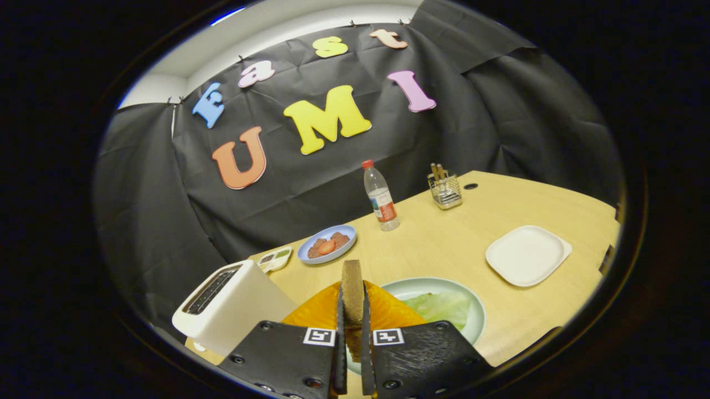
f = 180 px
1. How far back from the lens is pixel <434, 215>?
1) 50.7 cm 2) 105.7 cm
1
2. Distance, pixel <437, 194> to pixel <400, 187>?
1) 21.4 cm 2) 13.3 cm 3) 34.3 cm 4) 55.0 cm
3
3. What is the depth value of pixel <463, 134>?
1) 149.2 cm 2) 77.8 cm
2
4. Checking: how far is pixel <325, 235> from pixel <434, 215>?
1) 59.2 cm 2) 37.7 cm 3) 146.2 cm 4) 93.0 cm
2
